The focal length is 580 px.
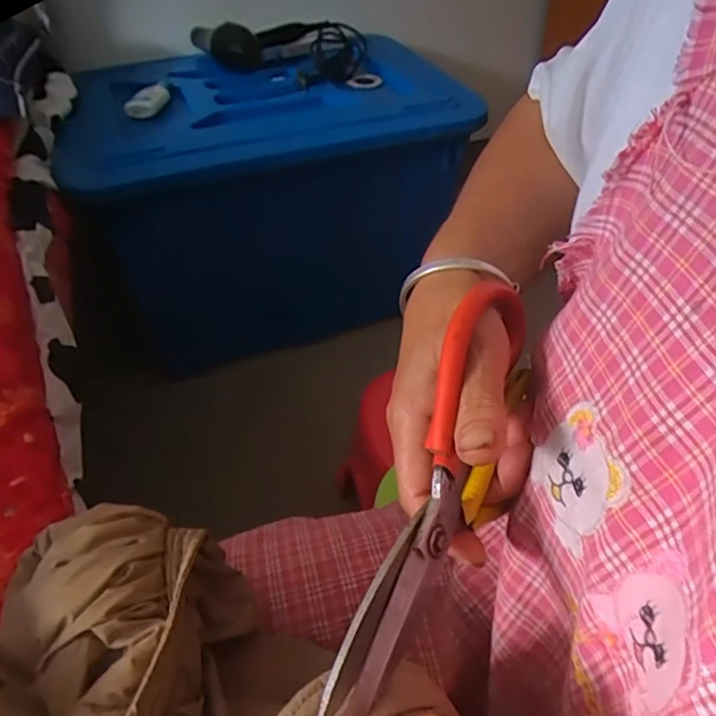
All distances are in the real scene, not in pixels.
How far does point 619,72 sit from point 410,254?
106.6 centimetres

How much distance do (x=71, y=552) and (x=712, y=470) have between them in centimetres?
29.8

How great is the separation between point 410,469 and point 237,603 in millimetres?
151

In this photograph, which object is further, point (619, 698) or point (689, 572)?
point (619, 698)

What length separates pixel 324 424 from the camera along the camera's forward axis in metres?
1.185

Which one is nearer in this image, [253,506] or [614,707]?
[614,707]

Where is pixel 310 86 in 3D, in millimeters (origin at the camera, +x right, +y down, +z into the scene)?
(-91, -524, 1113)

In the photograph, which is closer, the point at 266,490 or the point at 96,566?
the point at 96,566

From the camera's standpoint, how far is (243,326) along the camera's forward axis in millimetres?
1258

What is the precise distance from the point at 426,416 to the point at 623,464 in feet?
0.284

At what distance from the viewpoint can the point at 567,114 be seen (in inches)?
12.70

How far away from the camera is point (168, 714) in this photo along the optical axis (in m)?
0.247

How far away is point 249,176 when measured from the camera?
37.15 inches

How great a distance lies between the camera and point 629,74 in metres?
0.293

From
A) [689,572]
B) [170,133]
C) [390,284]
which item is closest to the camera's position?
[689,572]

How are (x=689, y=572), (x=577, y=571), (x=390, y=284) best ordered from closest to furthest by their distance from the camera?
(x=689, y=572)
(x=577, y=571)
(x=390, y=284)

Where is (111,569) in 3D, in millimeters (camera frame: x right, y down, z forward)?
(-122, 105, 287)

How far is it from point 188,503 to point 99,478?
175 millimetres

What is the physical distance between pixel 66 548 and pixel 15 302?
0.363 metres

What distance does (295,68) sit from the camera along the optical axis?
1.159m

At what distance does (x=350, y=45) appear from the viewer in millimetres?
1228

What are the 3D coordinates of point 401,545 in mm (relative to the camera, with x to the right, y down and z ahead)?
(17, 74, 230)

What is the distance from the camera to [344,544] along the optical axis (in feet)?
1.376
